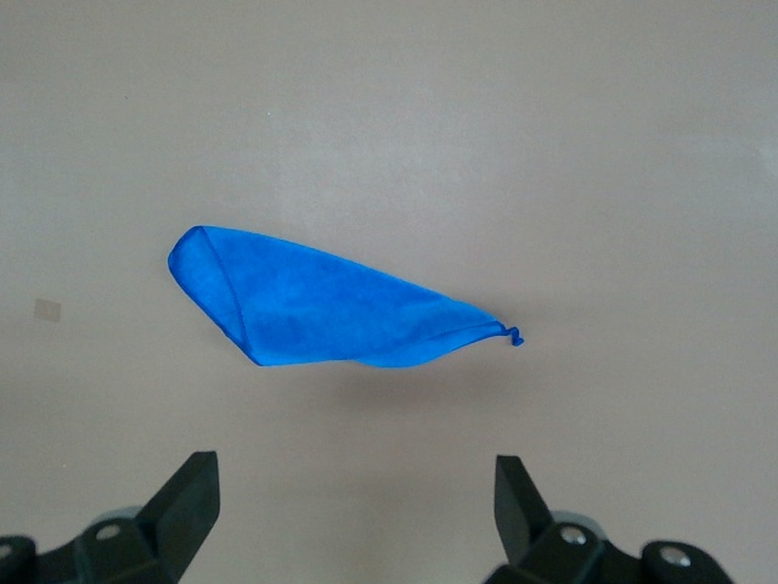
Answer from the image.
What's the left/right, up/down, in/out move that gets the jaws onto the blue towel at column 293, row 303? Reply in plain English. Looks like 9.8 cm to the left, 0.5 cm up and 37.6 cm forward.
